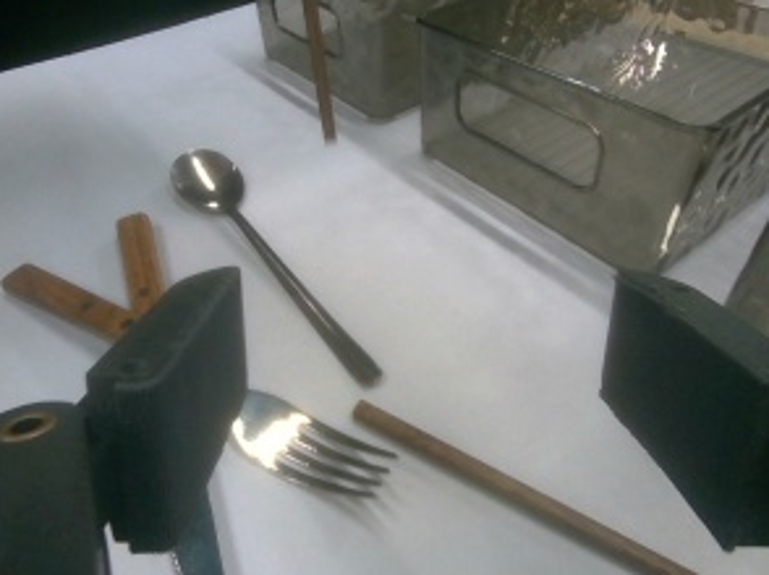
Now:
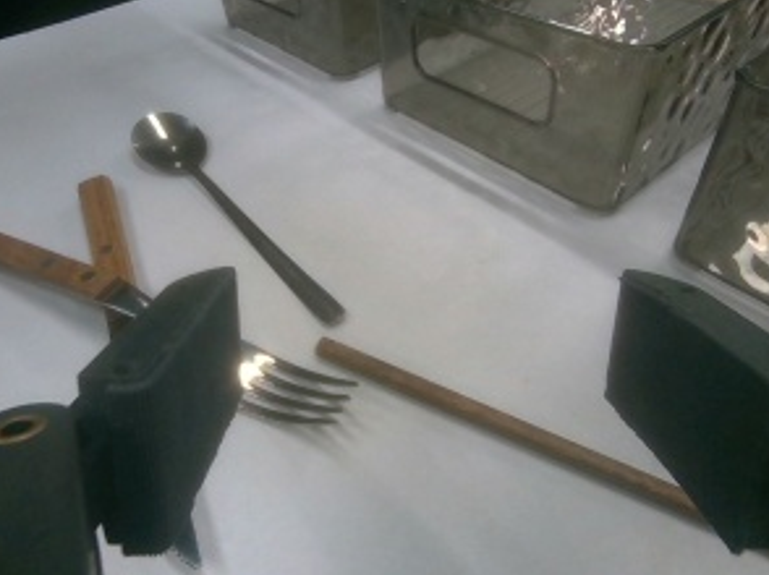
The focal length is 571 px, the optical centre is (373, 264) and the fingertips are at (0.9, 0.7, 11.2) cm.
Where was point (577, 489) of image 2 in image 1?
out of view
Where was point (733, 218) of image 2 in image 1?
out of view
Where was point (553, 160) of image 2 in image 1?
[593, 223]
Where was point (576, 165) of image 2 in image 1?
[617, 230]
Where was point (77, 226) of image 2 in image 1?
[115, 265]
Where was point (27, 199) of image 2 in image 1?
[66, 234]
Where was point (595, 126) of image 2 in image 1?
[639, 194]
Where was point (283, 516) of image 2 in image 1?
out of view
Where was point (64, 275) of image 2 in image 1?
[103, 320]
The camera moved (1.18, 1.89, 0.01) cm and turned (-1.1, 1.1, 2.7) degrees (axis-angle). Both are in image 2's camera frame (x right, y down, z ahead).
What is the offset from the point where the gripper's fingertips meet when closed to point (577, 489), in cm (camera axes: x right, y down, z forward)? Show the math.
Match in image 1: out of view, so can't triangulate
Estimated depth ≈ 16.5 cm
Right of the camera = (x − centre x) × depth ÷ focal length = (577 − 373) × 16.5 ÷ 571 = 5.9 cm
Down from the camera = (y − centre y) × depth ÷ focal length = (489 − 264) × 16.5 ÷ 571 = 6.5 cm
Offset = (right, down, depth) − fingertips = (5.9, 6.5, 16.5) − (0.9, 0.7, 11.2) = (5.0, 5.8, 5.3) cm
Between the fingers? no
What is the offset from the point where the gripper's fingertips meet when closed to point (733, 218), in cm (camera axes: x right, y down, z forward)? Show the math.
Match in image 1: out of view, so can't triangulate
Estimated depth ≈ 19.8 cm
Right of the camera = (x − centre x) × depth ÷ focal length = (733 − 373) × 19.8 ÷ 571 = 12.5 cm
Down from the camera = (y − centre y) × depth ÷ focal length = (218 − 264) × 19.8 ÷ 571 = -1.6 cm
Offset = (right, down, depth) − fingertips = (12.5, -1.6, 19.8) − (0.9, 0.7, 11.2) = (11.6, -2.3, 8.6) cm
Between the fingers? no
